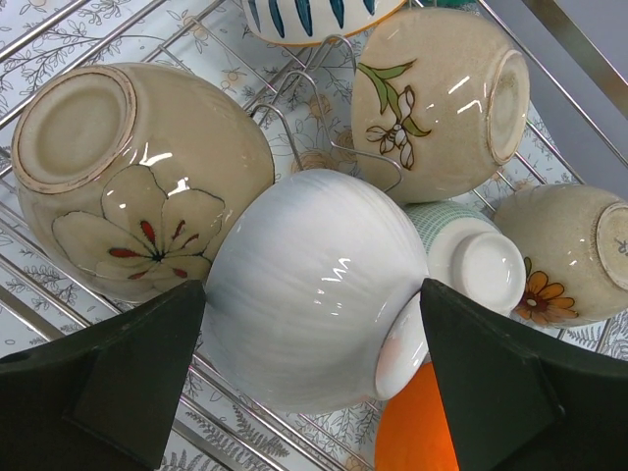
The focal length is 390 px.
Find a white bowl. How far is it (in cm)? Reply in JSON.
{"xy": [314, 285], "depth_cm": 13.8}
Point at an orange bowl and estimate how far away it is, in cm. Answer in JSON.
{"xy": [417, 432], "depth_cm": 22.1}
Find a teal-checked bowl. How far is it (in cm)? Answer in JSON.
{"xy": [471, 255], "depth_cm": 21.7}
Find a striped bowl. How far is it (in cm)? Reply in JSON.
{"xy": [314, 20], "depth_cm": 20.0}
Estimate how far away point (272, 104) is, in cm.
28.0
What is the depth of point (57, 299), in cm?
21.9
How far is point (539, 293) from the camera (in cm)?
26.8
